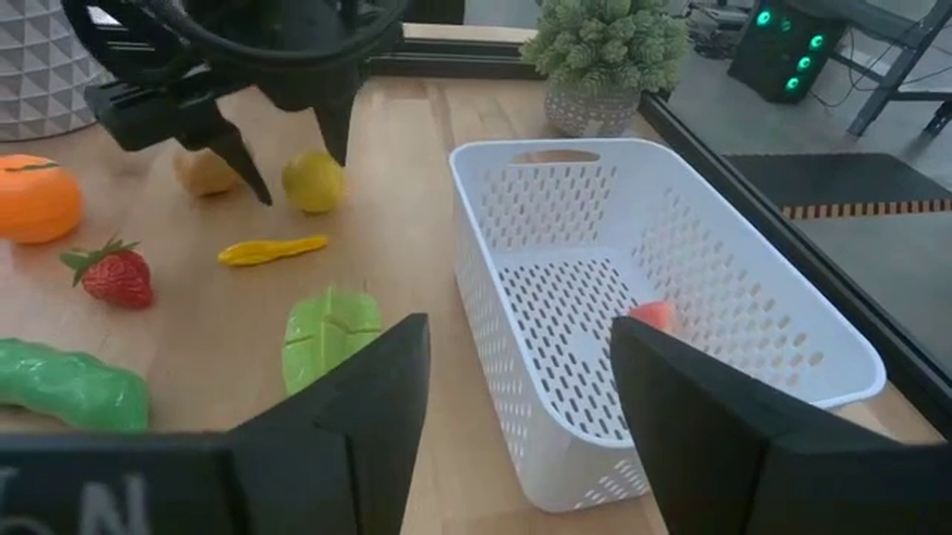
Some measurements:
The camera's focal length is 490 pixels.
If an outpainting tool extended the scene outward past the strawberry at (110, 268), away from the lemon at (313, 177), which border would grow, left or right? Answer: left
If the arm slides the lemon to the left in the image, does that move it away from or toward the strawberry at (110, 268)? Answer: toward
